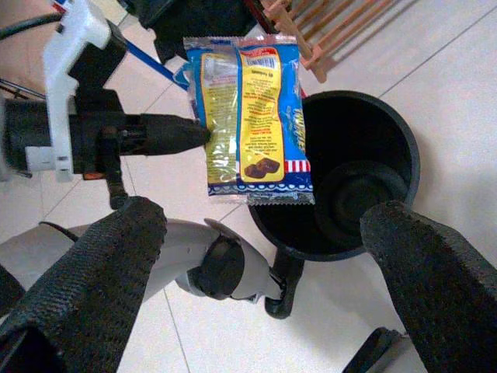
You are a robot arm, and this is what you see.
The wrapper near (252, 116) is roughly 9.0 cm across.
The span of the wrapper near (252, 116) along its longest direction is 14.7 cm.
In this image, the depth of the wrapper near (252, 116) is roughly 27.3 cm.
